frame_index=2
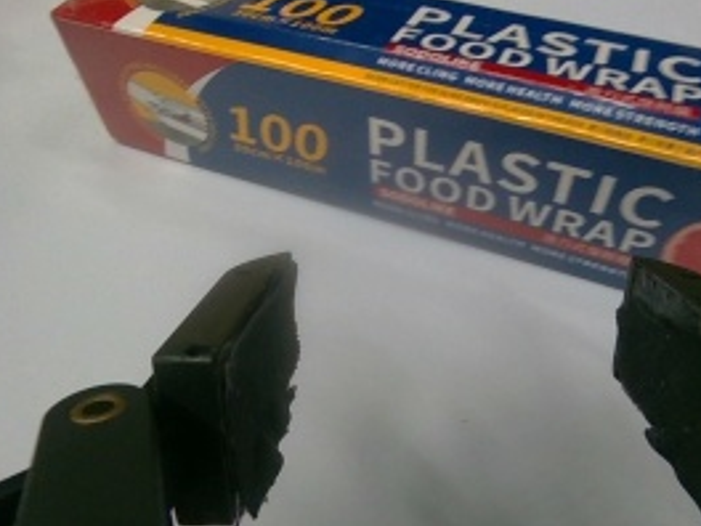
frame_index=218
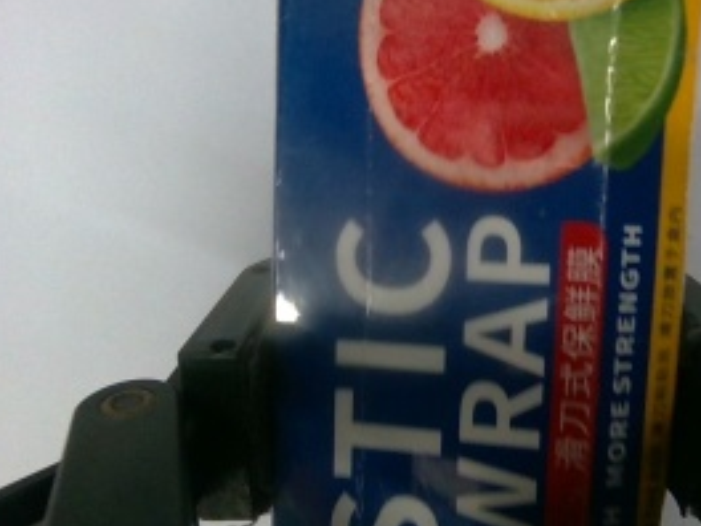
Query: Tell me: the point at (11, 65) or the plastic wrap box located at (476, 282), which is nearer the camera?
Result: the plastic wrap box located at (476, 282)
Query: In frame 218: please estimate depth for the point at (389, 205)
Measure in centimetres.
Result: 7 cm
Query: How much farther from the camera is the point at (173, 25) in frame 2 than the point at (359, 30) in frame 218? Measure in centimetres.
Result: 11 cm
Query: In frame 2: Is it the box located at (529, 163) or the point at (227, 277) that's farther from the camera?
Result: the box located at (529, 163)
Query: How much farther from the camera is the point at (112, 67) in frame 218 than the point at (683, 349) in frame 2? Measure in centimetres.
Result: 6 cm
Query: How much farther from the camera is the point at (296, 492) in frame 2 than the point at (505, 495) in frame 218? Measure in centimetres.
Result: 8 cm
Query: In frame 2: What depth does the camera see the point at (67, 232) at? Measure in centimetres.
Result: 21 cm
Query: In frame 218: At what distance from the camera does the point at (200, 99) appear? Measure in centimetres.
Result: 13 cm
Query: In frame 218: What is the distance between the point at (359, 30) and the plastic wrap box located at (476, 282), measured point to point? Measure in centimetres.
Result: 3 cm
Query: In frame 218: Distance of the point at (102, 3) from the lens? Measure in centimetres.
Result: 13 cm
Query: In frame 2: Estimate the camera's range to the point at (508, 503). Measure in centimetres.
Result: 14 cm
